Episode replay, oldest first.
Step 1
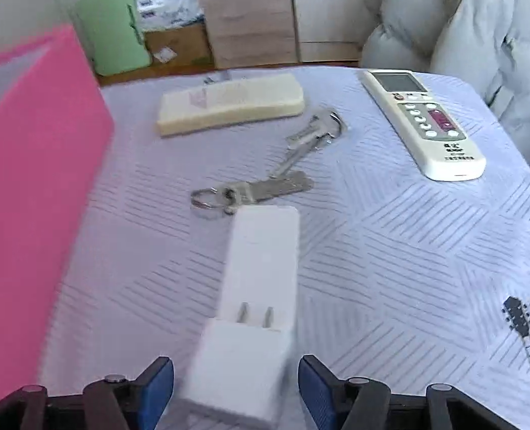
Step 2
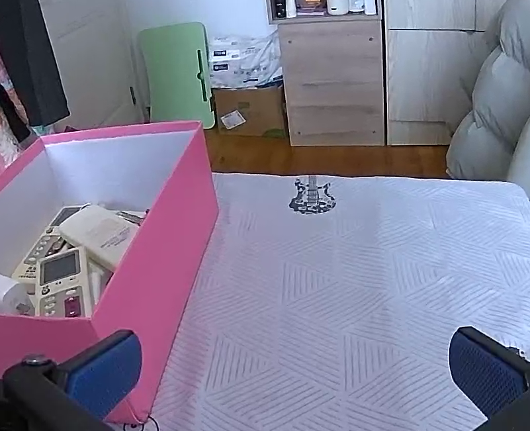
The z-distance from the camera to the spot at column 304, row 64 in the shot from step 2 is 204 centimeters.
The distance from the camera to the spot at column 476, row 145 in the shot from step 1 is 26 centimeters.
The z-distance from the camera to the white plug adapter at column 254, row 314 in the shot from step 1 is 18 centimeters.
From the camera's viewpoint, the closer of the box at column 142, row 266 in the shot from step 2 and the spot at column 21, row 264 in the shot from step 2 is the box at column 142, row 266 in the shot from step 2.
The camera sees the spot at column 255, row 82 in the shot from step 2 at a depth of 225 centimeters.
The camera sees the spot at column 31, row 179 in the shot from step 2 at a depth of 49 centimeters.
